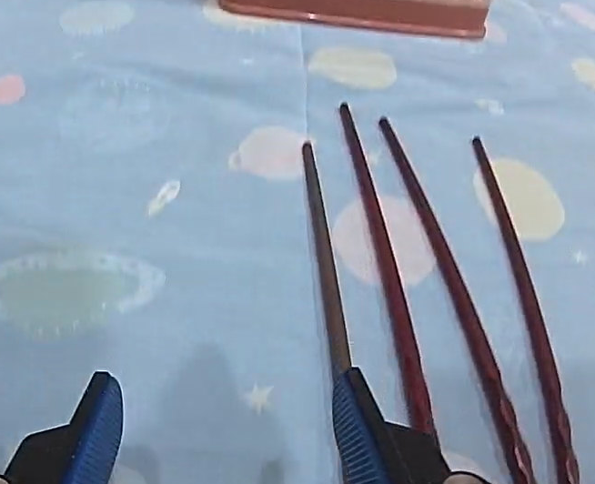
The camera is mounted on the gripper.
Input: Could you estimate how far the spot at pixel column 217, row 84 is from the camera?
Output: Maybe 27.9cm.
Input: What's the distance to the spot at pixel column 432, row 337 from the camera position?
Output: 21.0cm.
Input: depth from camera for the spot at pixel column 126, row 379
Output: 18.0cm.
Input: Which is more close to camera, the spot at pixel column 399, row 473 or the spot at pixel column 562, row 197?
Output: The spot at pixel column 399, row 473 is closer.
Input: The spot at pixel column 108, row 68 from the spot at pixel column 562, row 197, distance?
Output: Somewhere around 24.9cm.
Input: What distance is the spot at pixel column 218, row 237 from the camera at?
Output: Estimated at 22.1cm.
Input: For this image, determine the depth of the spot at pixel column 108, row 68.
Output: Looks like 27.6cm.
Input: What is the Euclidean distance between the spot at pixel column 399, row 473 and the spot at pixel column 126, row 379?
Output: That's roughly 12.1cm.
